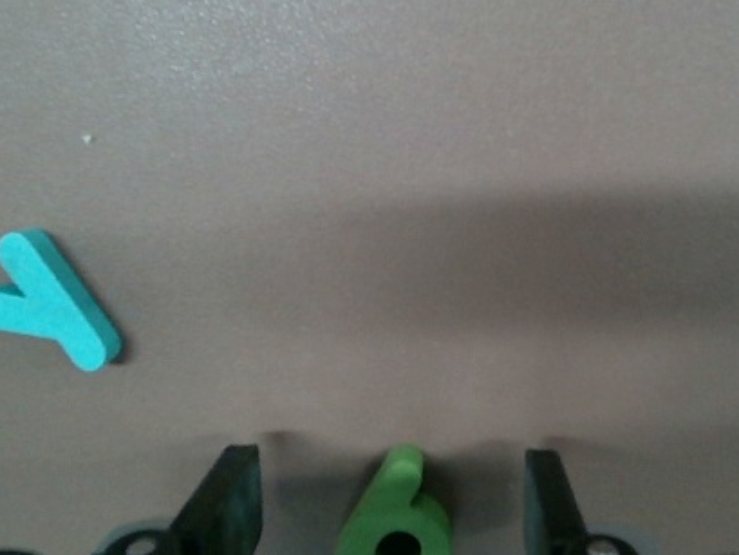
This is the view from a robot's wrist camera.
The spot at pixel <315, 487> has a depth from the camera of 0.172 m.
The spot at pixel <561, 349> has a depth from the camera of 0.156 m.
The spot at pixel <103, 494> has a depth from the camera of 0.180 m.
